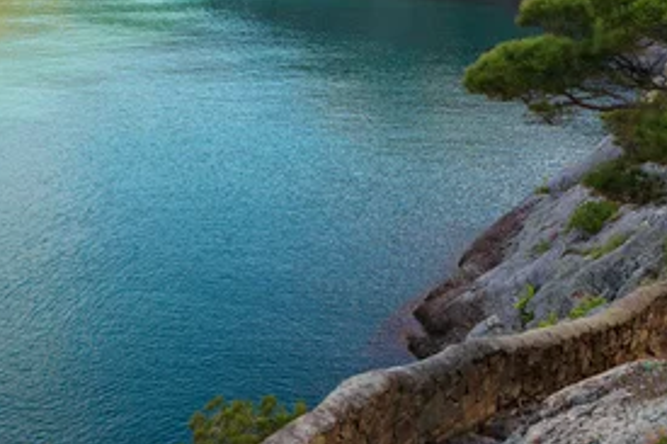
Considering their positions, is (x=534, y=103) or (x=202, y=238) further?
(x=202, y=238)

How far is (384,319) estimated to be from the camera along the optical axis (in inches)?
1107

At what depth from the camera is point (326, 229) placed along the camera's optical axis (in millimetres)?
34341

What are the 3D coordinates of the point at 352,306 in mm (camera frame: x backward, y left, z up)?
(-28841, -630, -2577)

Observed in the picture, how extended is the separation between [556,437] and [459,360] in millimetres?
3156

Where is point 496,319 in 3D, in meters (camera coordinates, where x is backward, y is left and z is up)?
(-24.51, -4.33, -2.53)

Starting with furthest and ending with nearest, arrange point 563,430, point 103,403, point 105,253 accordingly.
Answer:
point 105,253 > point 103,403 > point 563,430

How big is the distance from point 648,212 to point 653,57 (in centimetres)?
2031

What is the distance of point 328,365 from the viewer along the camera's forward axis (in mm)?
25777

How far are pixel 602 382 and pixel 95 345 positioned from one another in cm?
1772

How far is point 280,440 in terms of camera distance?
10622 millimetres

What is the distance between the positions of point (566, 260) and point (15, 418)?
1468cm

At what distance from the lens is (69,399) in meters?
23.8

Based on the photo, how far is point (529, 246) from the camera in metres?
29.6

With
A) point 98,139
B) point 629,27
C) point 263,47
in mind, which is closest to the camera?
point 629,27

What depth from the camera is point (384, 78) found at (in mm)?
57574

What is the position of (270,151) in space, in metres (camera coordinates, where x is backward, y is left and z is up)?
(-43.28, 2.94, 3.36)

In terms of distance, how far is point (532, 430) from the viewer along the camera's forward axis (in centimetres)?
1059

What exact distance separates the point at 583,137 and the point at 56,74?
33.4 metres

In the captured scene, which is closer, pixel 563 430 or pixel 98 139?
pixel 563 430

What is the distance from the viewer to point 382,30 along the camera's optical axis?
73.9m

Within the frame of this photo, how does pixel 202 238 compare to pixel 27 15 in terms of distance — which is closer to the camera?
pixel 202 238

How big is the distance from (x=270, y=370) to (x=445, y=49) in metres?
44.8
